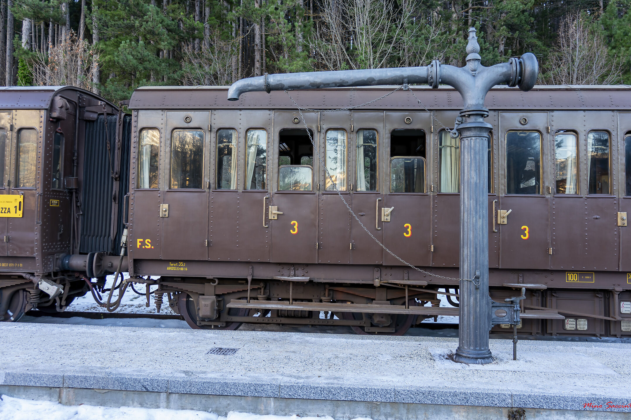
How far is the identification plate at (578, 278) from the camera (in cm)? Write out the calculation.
Endpoints: (565, 277), (594, 277)
Actual size ≈ 36.8 cm
Size in pixels = 594 − 565 = 29 px
Focal length ≈ 510 px
Depth = focal length × actual size ÷ size in pixels = 510 × 36.8 ÷ 29 = 647.2 cm
